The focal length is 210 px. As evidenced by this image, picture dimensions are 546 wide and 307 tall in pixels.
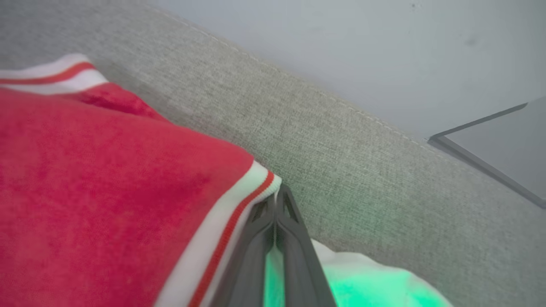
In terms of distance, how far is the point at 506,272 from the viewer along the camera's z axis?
12.3 centimetres

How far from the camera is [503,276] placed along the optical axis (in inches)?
4.78

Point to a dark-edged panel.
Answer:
(491, 144)
